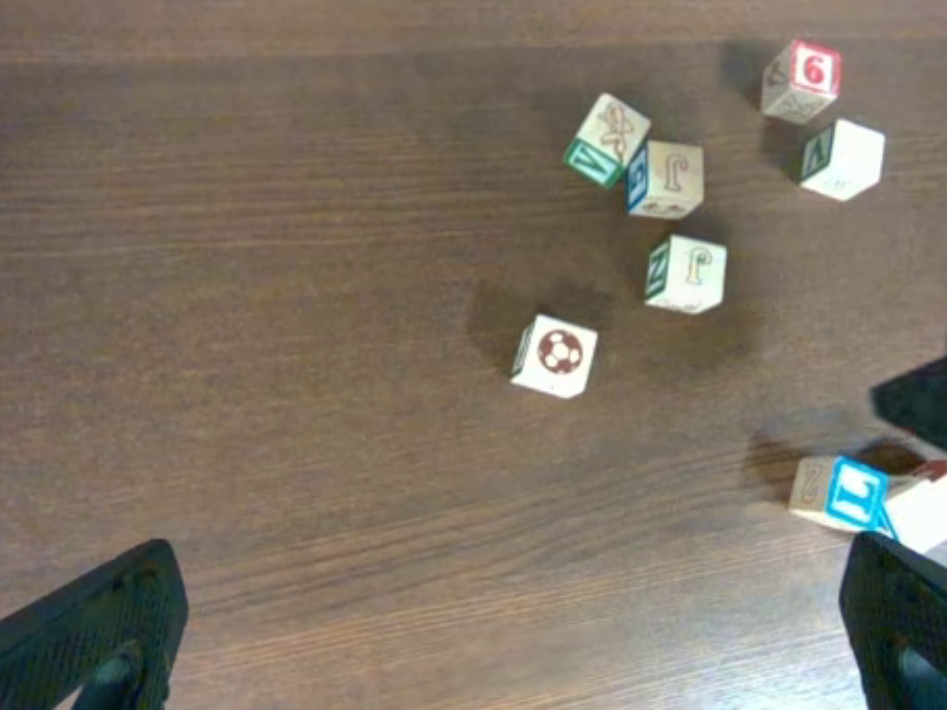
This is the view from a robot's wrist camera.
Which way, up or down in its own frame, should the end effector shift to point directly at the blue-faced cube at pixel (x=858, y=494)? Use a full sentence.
In gripper coordinates, the vertical direction toward the blue-faced cube at pixel (x=858, y=494) is down.
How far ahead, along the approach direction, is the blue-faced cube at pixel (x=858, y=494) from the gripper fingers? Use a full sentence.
The fingertips would draw even with the blue-faced cube at pixel (x=858, y=494) after a forward move of 0.197 m.
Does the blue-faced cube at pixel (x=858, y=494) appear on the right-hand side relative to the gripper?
yep
